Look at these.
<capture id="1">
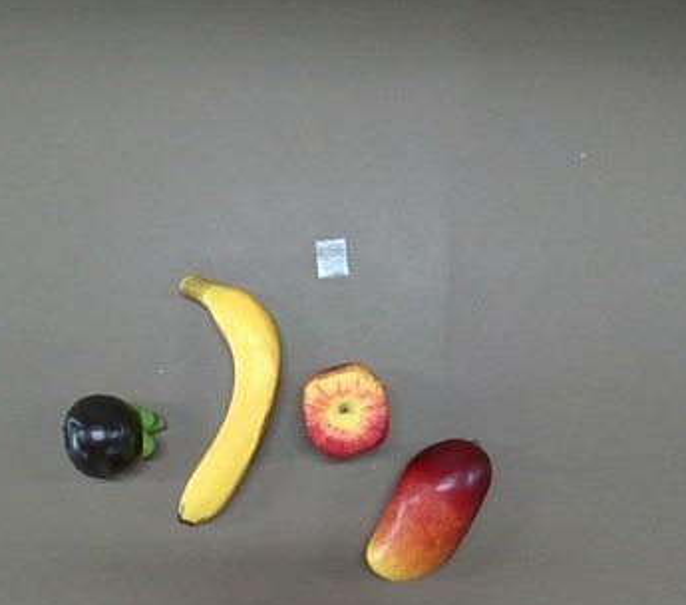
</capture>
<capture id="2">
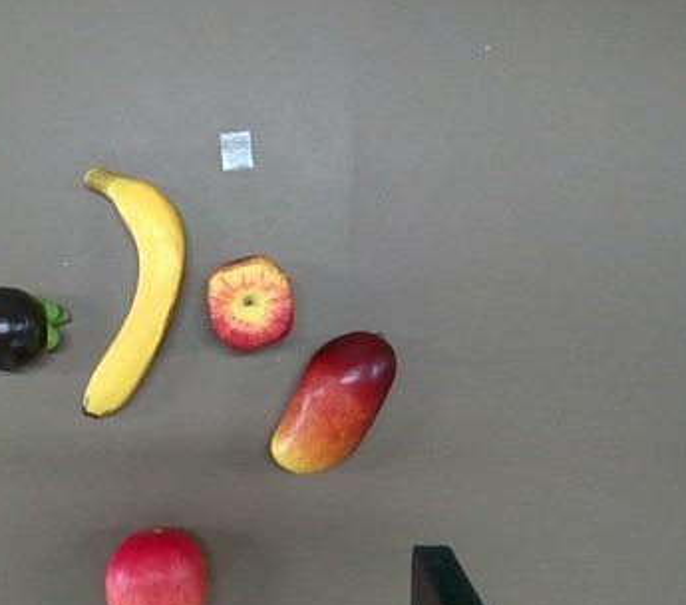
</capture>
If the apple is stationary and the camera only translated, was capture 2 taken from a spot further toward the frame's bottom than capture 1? yes
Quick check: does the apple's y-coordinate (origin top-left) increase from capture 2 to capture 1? yes
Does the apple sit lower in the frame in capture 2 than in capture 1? no
